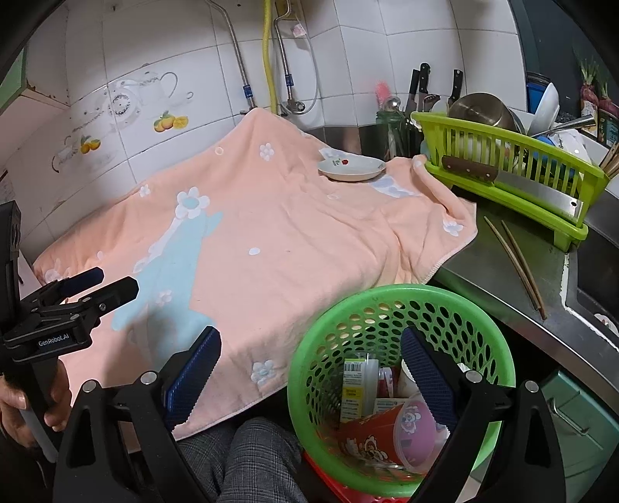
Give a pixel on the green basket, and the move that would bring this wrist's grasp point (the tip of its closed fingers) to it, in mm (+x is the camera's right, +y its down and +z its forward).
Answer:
(499, 348), offset (233, 67, 79)

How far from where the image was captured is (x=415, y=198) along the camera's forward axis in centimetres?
41.8

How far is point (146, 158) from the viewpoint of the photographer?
19.49 inches

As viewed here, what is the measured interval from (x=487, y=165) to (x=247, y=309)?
18.34 inches

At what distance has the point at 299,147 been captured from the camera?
2.009 ft

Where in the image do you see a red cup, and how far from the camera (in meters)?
[387, 437], 0.175 meters

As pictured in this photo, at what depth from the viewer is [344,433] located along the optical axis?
0.772ft

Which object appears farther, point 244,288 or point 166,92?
point 166,92

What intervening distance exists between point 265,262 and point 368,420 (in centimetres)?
26.0

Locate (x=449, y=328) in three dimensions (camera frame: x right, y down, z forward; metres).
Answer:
(0.209, 0.097, 0.300)

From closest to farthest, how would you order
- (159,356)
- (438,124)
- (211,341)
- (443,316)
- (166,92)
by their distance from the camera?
(211,341) < (159,356) < (443,316) < (438,124) < (166,92)

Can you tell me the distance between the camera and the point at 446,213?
376mm

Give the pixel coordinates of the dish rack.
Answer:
(514, 182)

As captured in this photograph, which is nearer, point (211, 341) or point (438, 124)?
point (211, 341)

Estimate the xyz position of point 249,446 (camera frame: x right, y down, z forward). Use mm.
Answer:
(-87, 268, 264)

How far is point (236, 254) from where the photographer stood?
0.392 metres

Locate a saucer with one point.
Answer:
[351,168]

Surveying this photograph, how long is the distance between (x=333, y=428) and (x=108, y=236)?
69.4cm

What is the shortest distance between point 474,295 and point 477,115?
0.387 metres

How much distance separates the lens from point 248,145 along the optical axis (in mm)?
581

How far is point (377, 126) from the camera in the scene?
0.637 m
